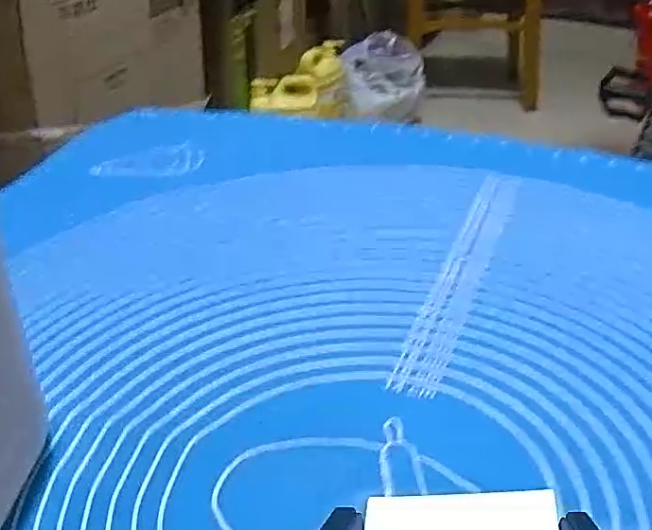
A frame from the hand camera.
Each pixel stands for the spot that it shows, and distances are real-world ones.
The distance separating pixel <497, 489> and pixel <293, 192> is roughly 258 mm.
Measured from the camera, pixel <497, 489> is 232 mm away.
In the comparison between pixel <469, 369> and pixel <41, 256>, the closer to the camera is pixel <469, 369>.
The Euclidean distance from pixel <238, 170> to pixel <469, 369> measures 250 mm.
